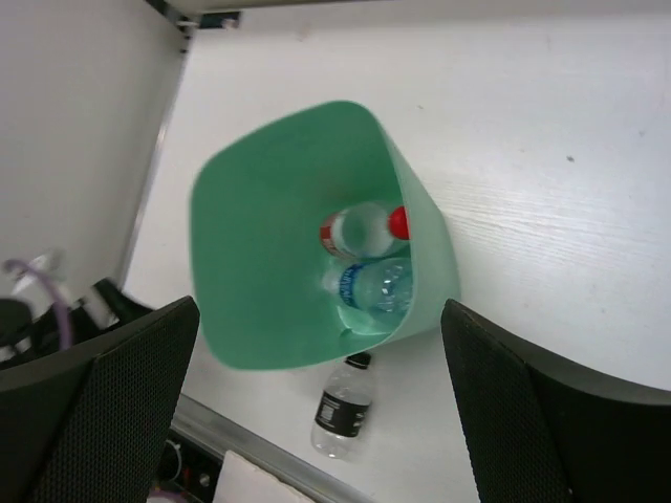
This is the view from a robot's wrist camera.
Question: Compute the depth of the surface at (579, 218) in camera coordinates. [centimetres] Just the number.
Answer: 46.8

Question: Distance, the surface at (579, 218) to the surface at (118, 367), in centimetres? Just the number.
Answer: 50.4

Question: How far is the surface at (380, 285) from where the picture was taken, in centimetres? Just the number.
Answer: 44.0

Question: Which of the surface at (118, 367) and the surface at (360, 55) is at the greater distance from the camera?
Answer: surface at (360, 55)

Question: What distance separates the surface at (507, 162) from the camera, in centimetres? Just the number.
Answer: 51.2

